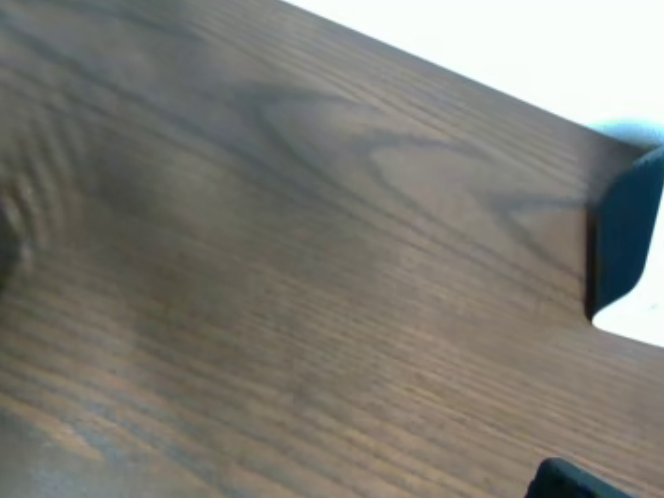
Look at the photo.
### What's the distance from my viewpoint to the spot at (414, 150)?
45.7 cm.

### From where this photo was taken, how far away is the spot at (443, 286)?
42.1 cm.

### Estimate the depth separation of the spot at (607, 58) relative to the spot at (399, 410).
8.6 cm.

